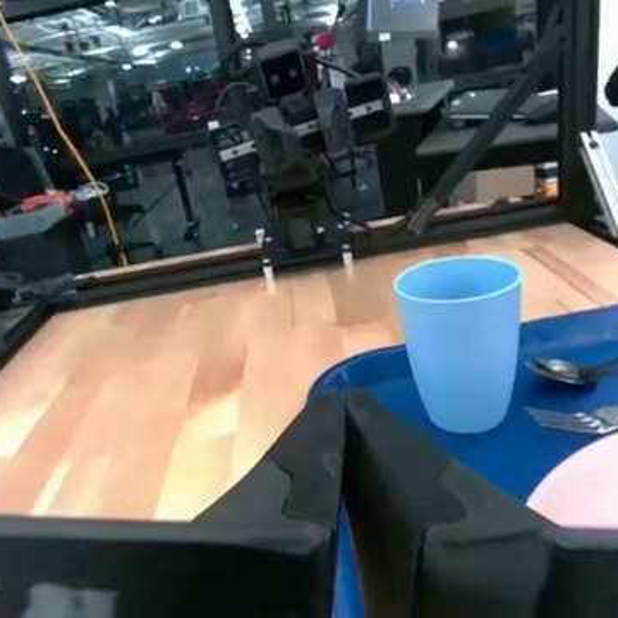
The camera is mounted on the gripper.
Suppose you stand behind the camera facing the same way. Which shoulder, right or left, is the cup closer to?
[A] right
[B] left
A
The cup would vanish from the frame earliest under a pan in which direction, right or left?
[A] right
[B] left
B
